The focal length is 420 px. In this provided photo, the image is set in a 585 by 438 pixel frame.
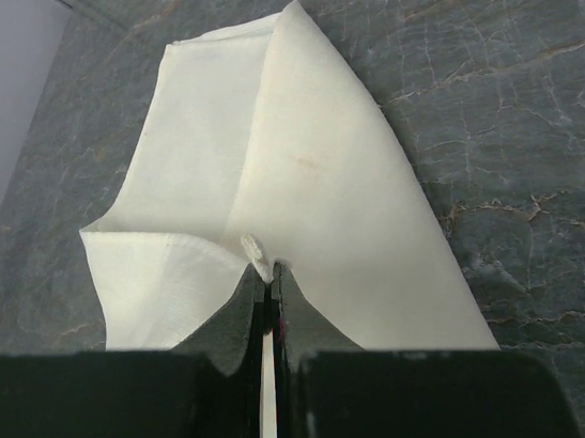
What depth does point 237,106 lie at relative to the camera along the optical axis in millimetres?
291

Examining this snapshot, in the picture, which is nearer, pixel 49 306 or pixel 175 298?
pixel 175 298

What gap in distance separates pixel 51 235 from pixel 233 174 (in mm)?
277

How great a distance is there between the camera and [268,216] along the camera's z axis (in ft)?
0.77

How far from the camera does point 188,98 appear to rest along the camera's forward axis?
0.33 meters

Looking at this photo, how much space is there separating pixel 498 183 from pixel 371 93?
85 millimetres

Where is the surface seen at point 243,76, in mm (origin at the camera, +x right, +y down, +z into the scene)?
(-35, -102, 297)

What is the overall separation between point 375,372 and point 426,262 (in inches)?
5.96

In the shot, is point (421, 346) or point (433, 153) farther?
point (433, 153)

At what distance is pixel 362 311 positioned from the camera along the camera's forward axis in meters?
0.19

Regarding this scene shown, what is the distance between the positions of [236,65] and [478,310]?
0.767ft

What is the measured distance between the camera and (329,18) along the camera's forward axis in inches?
10.32

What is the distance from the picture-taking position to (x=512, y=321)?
16.0 cm

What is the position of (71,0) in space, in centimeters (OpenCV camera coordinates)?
(-36.1, -35.7, 65.8)

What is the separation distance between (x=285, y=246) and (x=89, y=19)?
505mm

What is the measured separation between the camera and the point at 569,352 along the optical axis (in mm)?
147

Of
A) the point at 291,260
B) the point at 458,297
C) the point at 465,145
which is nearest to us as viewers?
the point at 458,297

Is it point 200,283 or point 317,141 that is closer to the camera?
point 317,141

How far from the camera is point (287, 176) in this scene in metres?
0.23

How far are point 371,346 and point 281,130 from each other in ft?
0.41

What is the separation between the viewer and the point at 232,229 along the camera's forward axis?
0.25 m

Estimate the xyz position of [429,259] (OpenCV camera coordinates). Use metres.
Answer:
(0.057, 0.017, 0.176)

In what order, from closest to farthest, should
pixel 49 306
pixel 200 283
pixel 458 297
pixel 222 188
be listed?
1. pixel 458 297
2. pixel 200 283
3. pixel 222 188
4. pixel 49 306
